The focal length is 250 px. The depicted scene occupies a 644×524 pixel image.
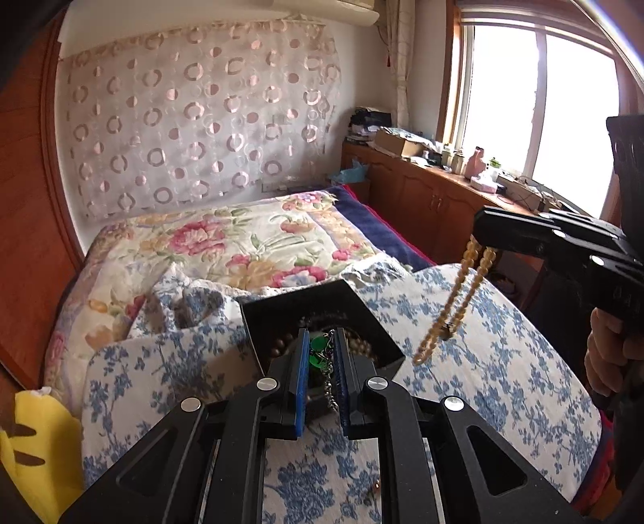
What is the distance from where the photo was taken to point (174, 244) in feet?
3.10

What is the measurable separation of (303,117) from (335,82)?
17.61 inches

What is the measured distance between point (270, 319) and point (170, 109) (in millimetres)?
1891

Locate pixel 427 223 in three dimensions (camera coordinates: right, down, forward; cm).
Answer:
(69.4, -33.3, 149.6)

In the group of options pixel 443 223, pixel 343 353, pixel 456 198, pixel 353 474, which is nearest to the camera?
pixel 343 353

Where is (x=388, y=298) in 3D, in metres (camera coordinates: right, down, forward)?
(0.100, 0.036, 0.360)

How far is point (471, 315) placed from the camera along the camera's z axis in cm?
34.1

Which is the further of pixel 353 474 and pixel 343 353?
pixel 353 474

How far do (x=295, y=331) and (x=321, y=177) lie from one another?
2.07m

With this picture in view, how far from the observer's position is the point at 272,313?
0.27m

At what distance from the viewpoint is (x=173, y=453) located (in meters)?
0.04

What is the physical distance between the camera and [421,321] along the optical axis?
328 mm

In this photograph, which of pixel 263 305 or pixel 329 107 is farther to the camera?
pixel 329 107

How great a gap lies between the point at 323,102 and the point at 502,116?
1435 mm

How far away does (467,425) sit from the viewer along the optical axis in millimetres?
52

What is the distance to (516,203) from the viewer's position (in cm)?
112.1

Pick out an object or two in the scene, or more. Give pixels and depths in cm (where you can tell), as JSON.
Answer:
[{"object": "bead necklace", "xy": [451, 310]}, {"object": "bed", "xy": [503, 343], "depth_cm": 29.4}, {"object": "black box", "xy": [278, 310], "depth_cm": 27.6}]

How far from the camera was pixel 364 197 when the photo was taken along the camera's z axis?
1.90m
